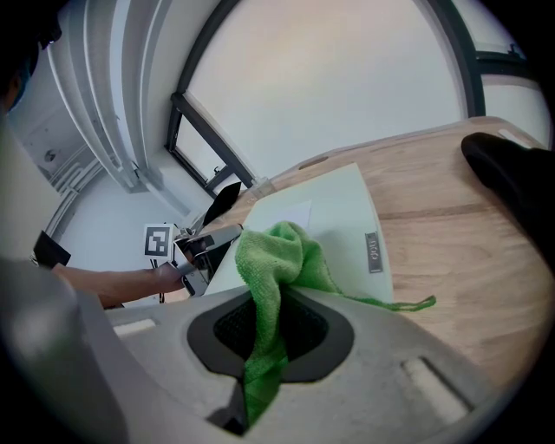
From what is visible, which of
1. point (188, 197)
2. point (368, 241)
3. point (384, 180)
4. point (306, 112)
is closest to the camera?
point (368, 241)

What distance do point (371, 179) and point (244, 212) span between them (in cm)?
42.7

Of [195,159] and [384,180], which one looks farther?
[195,159]

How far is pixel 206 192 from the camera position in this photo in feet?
5.893

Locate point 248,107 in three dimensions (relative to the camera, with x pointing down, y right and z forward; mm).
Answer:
(-755, -179, 716)

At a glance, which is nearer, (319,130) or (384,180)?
(384,180)

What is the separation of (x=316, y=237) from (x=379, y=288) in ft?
0.264

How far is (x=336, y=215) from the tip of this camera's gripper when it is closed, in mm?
104

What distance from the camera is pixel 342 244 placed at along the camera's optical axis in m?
0.116

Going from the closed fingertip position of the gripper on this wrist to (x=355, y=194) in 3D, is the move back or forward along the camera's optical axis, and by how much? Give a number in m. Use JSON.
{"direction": "forward", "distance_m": 0.039}

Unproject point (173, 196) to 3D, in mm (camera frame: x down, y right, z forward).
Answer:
(-412, -1770, 1947)

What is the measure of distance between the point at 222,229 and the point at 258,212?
0.277 ft

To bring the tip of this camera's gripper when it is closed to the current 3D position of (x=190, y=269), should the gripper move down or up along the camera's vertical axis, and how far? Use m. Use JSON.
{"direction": "down", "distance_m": 0.033}

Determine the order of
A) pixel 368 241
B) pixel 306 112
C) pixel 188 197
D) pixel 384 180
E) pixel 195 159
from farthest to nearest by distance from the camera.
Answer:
pixel 188 197 → pixel 195 159 → pixel 306 112 → pixel 384 180 → pixel 368 241

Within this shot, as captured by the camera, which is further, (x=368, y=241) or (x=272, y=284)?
(x=368, y=241)

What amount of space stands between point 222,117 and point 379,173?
3.760 ft

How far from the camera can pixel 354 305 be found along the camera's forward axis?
0.200 ft

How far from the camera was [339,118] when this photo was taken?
0.558 m

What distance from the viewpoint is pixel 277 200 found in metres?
0.262

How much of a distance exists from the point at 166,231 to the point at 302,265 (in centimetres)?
23.5

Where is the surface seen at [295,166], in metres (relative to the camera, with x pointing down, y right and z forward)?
(-0.230, 0.086, 0.532)

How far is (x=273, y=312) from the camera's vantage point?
75 mm

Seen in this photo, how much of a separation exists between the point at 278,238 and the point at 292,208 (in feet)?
0.388

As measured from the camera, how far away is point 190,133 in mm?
1079

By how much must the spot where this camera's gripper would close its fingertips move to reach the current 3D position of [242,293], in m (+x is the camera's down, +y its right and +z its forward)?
(-0.005, -0.014, -0.028)

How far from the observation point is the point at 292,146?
82.9 cm

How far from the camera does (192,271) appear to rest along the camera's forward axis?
20.2 centimetres
